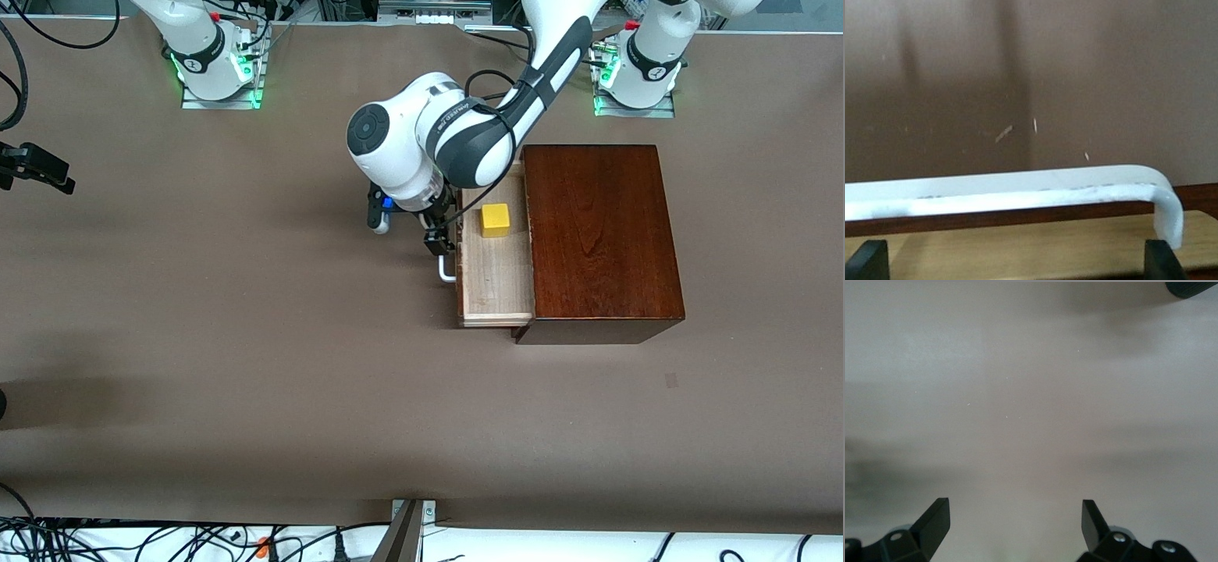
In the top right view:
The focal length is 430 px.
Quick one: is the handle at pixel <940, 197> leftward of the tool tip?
Yes.
